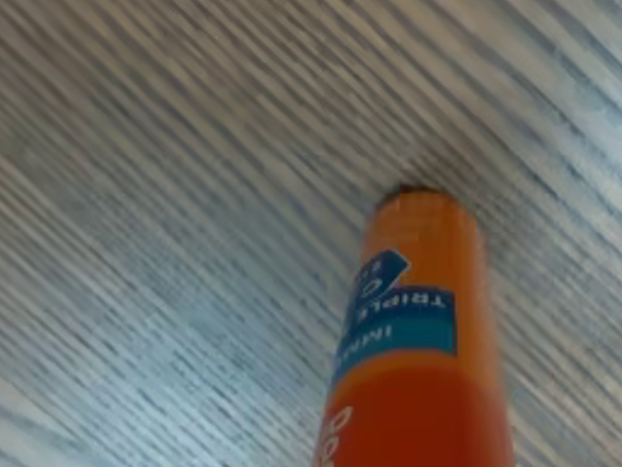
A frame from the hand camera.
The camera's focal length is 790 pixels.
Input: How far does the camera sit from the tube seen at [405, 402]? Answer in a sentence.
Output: The depth is 0.098 metres.
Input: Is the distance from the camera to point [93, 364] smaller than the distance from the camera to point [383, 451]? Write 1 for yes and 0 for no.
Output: 0
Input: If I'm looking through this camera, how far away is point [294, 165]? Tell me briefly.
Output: 0.178 metres or so.
